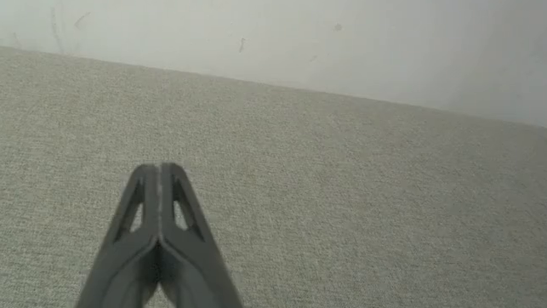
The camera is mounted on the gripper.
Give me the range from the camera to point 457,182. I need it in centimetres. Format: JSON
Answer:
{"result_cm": 39.1}
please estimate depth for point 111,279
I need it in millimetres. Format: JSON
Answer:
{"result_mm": 68}
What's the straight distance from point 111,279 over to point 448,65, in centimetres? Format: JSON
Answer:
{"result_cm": 68.9}
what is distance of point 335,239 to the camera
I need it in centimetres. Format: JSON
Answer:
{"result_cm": 28.4}
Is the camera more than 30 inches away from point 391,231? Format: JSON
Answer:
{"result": false}
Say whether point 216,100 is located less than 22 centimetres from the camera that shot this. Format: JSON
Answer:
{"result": false}
